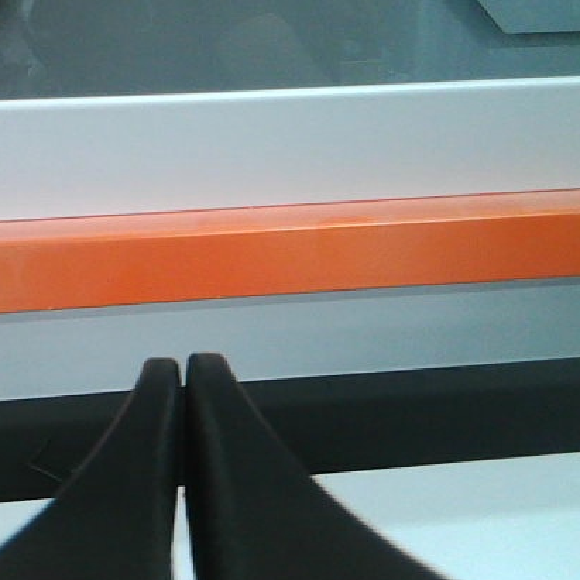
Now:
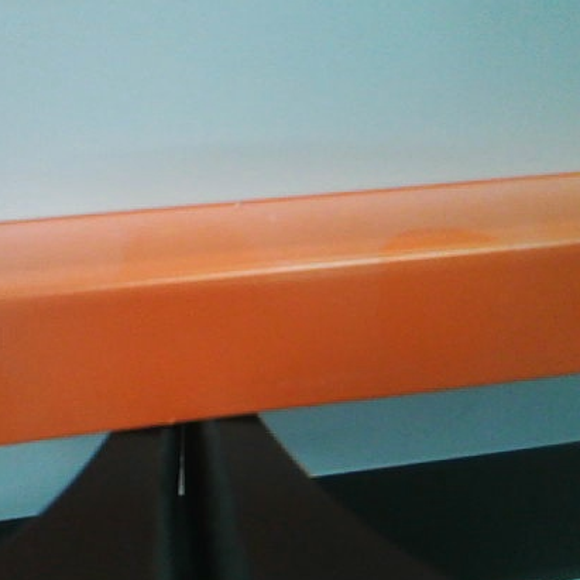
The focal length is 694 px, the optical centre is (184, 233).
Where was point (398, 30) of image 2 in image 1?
[350, 110]
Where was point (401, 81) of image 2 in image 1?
[354, 135]
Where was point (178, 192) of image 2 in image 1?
[242, 190]
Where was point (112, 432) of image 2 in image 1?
on the gripper
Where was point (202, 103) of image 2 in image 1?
[255, 144]
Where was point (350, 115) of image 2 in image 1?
[329, 151]
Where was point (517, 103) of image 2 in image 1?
[415, 148]
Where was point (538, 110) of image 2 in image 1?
[427, 152]
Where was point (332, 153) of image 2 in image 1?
[320, 171]
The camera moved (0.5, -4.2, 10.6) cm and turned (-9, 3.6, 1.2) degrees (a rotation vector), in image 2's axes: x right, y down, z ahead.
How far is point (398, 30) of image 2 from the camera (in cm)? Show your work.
Same point in image 1: (350, 110)
Lens distortion: small
Corrected for the turn = (350, 110) rotated by (9, -3.6, -1.2) degrees = (307, -7)
Shift in x = 307 - 398 = -91 px
Pixels from centre = 307 - 184 = 123 px
Depth = (focal length * move right - pixels from centre * move ahead) / shift = (694 * 0.5 - 123 * 10.6) / (-91) = (347 - 1303.8) / (-91) = -956.8 / (-91) = 10.5 cm
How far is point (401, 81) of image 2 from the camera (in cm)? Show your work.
Same point in image 1: (354, 135)
Lens distortion: small
Corrected for the turn = (354, 135) rotated by (9, -3.6, -1.2) degrees = (310, 19)
Shift in x = 310 - 401 = -91 px
Pixels from centre = 310 - 184 = 126 px
Depth = (focal length * move right - pixels from centre * move ahead) / shift = (694 * 0.5 - 126 * 10.6) / (-91) = (347 - 1335.6) / (-91) = -988.6 / (-91) = 10.9 cm
